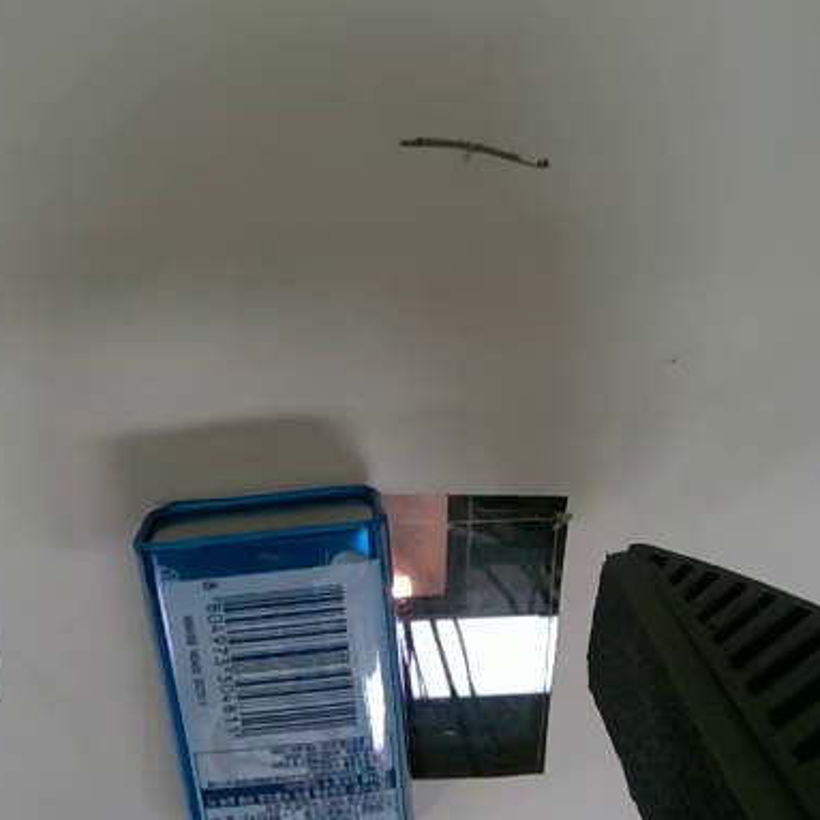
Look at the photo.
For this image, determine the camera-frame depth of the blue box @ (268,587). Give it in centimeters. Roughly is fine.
The depth is 13 cm.
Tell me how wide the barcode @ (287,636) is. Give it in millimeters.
Looks like 18 mm.
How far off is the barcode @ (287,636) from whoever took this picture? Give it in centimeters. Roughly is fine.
About 13 cm from the camera.
